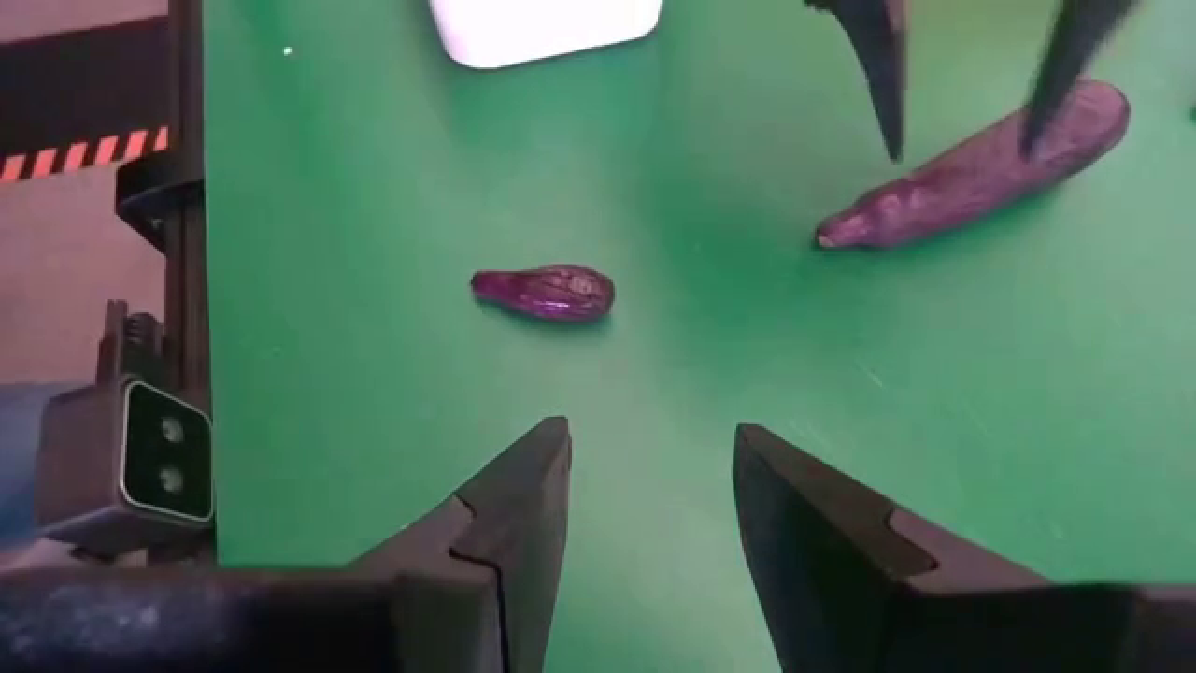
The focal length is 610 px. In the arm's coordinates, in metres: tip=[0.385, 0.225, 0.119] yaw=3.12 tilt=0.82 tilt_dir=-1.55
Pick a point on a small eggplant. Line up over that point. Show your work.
Small eggplant: at (544, 290)
Going straight down, the gripper lands at: (646, 541)
Offset right in the picture ~ -0.039 m
Offset up in the picture ~ 0.097 m
Picture right, in the arm's axes = (cos(yaw), sin(yaw)) = (cos(3.12), sin(3.12)) = (-1.000, 0.022)
Picture up, in the arm's axes = (-sin(yaw), cos(yaw)) = (-0.022, -1.000)
Move = offset right * picture right + offset up * picture up = -0.039 * (-1.000, 0.022) + 0.097 * (-0.022, -1.000) = (0.037, -0.098) m
Goal = tip + move = (0.385, 0.225) + (0.037, -0.098) = (0.422, 0.127) m
Distance to move = sqrt(0.037**2 + (-0.098)**2) = 0.105 m
Lined up to begin with (within 0.02 m)? 0.105 >= 0.02, so no
